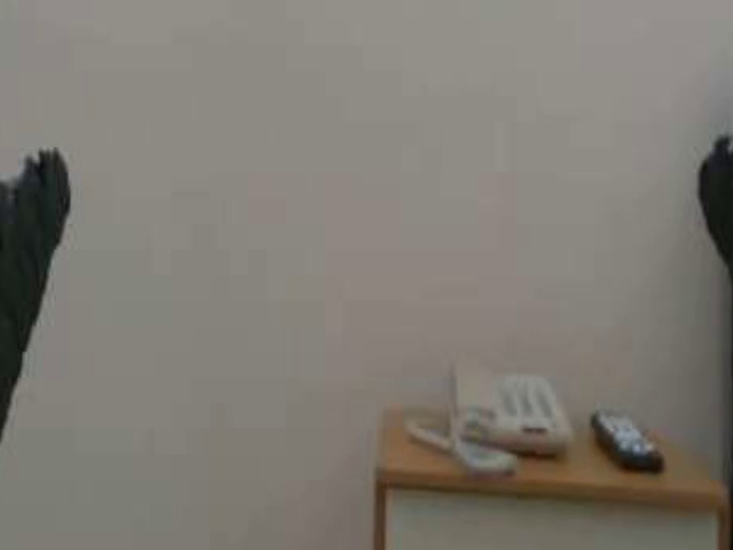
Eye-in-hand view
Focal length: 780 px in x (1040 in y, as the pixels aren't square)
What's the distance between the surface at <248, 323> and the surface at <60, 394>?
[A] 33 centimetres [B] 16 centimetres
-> [A]
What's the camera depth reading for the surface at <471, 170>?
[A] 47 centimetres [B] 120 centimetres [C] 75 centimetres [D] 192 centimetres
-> [B]
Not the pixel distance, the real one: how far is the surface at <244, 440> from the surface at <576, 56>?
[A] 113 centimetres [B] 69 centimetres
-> [B]
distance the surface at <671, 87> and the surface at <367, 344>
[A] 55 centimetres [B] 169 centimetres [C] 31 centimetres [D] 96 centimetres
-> [A]
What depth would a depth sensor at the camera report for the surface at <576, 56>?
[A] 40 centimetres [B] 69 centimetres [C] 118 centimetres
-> [C]
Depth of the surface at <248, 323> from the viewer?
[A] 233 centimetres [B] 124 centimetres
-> [B]
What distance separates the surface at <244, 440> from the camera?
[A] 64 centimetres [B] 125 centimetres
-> [B]
